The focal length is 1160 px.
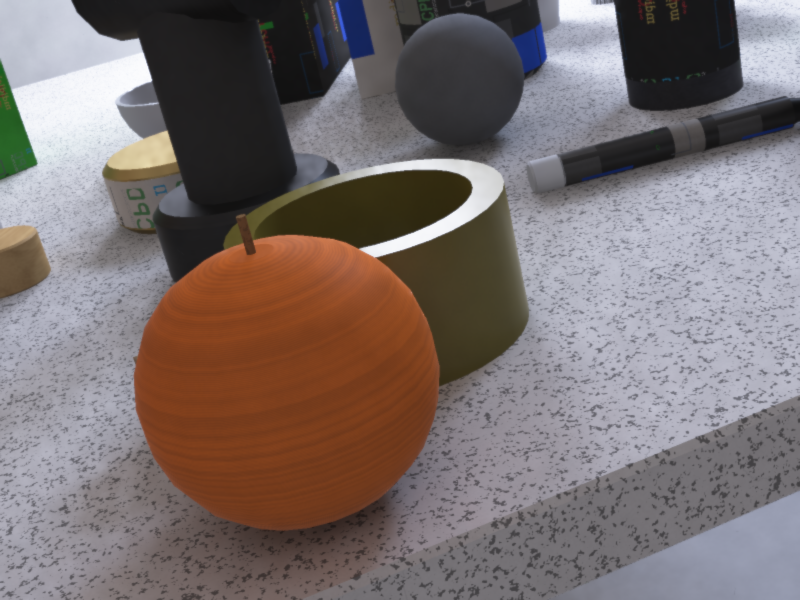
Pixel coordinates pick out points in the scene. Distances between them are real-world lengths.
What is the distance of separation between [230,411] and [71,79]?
0.913 m

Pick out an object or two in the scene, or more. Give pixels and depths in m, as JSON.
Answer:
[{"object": "marker", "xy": [663, 144], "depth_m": 0.509}]

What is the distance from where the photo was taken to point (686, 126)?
1.678 ft

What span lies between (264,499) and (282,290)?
5.1 centimetres

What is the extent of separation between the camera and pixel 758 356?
1.122 ft

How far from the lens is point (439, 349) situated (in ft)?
1.199

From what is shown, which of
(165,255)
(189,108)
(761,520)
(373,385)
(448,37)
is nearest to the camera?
(373,385)

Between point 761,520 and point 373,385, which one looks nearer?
point 373,385

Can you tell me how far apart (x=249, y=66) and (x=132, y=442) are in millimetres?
170

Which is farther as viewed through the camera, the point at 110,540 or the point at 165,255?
the point at 165,255

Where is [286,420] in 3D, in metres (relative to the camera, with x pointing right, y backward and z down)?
(-0.026, -0.272, 0.028)

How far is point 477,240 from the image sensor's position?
0.365 meters

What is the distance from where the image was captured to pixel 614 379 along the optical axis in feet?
1.144

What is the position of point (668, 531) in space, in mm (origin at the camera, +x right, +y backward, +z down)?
(72, -314, 62)

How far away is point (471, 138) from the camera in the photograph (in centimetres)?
59.2

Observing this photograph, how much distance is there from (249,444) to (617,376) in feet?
0.416

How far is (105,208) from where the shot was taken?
0.656 m

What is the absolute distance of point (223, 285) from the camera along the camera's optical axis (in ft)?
0.936
